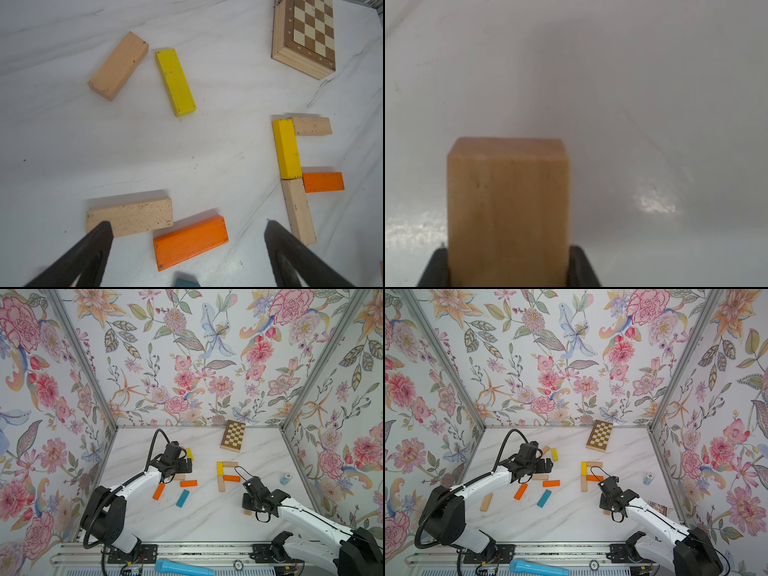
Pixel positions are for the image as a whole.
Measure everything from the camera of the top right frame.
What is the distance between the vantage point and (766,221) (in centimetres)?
14.6

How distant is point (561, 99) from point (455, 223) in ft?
0.200

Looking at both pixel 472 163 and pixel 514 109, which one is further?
pixel 514 109

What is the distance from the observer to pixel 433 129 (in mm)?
126

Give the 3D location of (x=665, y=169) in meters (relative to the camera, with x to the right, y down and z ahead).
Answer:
(0.030, 0.007, 0.138)

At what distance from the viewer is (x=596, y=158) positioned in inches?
5.30

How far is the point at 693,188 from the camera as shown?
0.461 feet

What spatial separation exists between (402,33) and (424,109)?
0.092 feet

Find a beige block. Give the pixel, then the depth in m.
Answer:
[507, 207], 0.082 m

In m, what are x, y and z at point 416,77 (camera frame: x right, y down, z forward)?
(-0.060, -0.022, 0.120)

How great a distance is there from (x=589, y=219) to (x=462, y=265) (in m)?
0.065

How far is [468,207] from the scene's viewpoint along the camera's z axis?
8.1 centimetres

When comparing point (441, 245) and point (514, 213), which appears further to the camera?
point (441, 245)

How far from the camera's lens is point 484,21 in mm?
117

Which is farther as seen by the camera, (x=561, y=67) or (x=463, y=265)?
(x=561, y=67)

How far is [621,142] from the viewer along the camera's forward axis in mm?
134

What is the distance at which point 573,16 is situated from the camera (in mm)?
120

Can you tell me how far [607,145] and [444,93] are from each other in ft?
0.206
